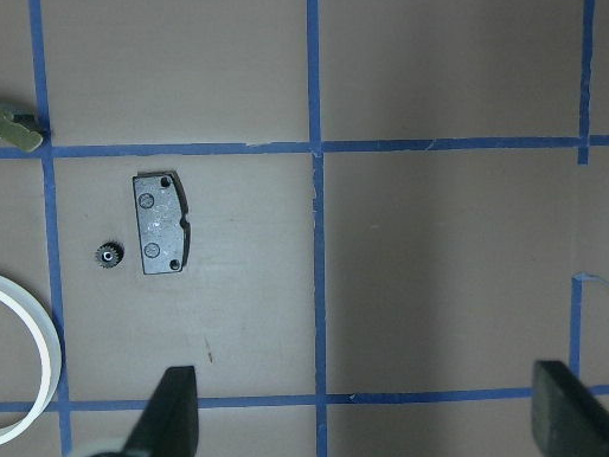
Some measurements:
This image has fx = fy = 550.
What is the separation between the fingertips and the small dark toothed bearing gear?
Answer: 391 mm.
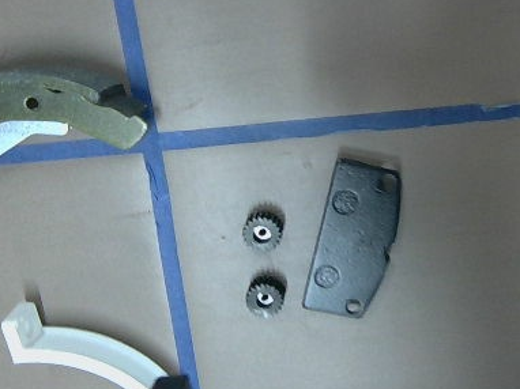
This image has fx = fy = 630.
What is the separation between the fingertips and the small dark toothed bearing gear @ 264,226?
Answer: 191 mm.
